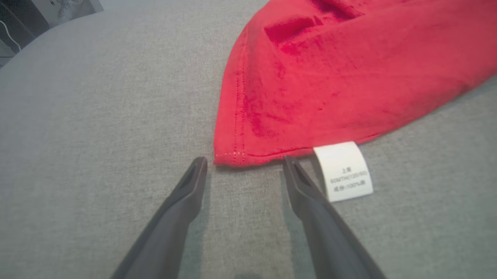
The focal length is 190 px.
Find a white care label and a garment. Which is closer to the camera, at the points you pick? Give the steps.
White care label: at (346, 173), depth ≈ 10.5 cm
Garment: at (346, 66), depth ≈ 13.6 cm
Comparison: 10.5 < 13.6
Closer to the camera: white care label
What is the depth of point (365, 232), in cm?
9.9
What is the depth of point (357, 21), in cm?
13.8
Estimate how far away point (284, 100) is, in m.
0.124
